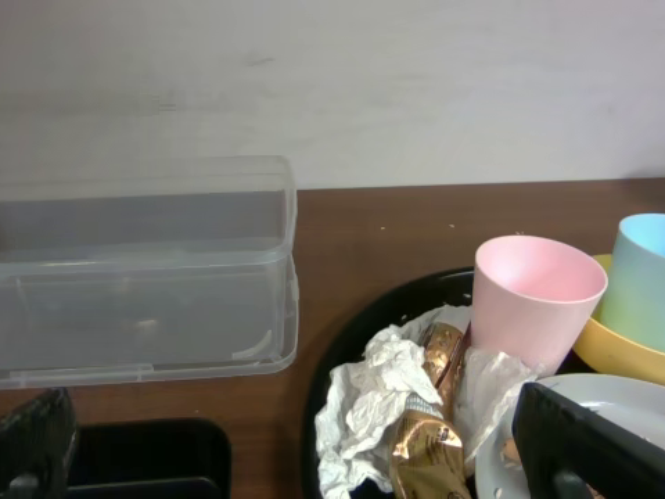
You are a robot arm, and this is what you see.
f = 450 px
| the crumpled napkin near [374, 404] depth value (metres) | 0.27 |
| point [338, 122] observed depth (metres) | 0.58 |
| 3D distance between the scuffed white wall near [340, 83] and the crumpled napkin near [374, 404] (metres) | 0.42 |
| camera range to the yellow bowl near [658, 366] (metres) | 0.30 |
| camera depth of point [403, 333] (metres) | 0.35 |
| the scuffed white wall near [340, 83] z distance from camera (metres) | 0.56 |
| depth at point [7, 243] (metres) | 0.44 |
